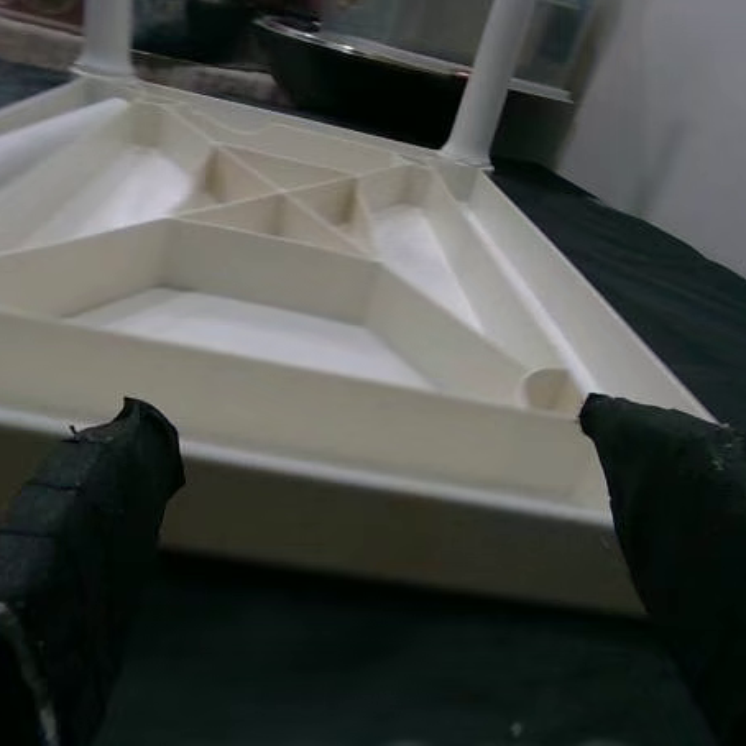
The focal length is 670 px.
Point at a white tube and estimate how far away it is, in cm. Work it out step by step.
Position in the image: (477, 120)
Opposite edges: (476, 52), (514, 63)
Size in pixels = √((514 − 476)² + (63 − 52)²) = 40 px
Actual size ≈ 3.3 cm
Distance = focal length × actual size ÷ size in pixels = 670 × 3.3 ÷ 40 = 55.3 cm
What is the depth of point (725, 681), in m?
0.070
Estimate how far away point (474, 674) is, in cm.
16.3
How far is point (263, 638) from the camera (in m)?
0.157
